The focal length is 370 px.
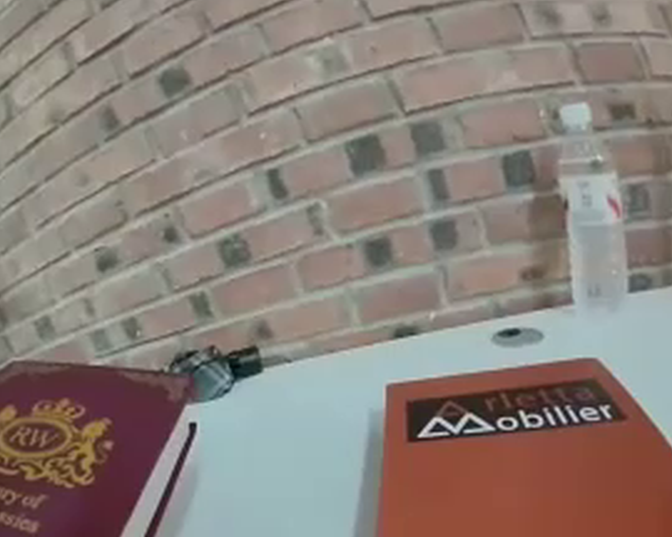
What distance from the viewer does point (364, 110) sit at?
19.45 inches

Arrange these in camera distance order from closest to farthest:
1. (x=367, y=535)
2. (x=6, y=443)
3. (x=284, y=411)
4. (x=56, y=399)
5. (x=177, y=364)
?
(x=6, y=443) < (x=56, y=399) < (x=367, y=535) < (x=284, y=411) < (x=177, y=364)

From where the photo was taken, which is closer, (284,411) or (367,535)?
(367,535)

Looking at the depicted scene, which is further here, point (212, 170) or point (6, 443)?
point (212, 170)

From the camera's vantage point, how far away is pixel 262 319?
525 millimetres

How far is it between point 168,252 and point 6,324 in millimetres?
360

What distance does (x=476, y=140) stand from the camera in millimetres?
504

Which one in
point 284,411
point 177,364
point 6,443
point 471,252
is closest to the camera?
point 6,443

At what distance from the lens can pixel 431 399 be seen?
0.280 meters

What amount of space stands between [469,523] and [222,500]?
0.609 ft

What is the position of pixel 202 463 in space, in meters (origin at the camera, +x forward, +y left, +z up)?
(0.305, 0.117, -0.180)

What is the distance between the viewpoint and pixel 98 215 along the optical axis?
1.614 ft

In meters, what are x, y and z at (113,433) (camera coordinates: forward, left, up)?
(0.156, 0.111, -0.081)

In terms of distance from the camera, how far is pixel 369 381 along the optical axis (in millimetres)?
414

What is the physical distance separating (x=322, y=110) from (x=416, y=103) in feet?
0.366

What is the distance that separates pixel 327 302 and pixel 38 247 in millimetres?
458

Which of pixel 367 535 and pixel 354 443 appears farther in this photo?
pixel 354 443

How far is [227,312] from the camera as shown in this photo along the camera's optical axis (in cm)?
52.3

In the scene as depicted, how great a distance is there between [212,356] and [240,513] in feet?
0.884

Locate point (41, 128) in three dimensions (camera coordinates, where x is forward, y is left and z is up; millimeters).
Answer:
(467, 402, 248)

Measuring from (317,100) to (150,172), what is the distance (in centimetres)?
23.1

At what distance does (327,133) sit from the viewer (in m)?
0.496

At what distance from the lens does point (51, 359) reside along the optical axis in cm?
51.9
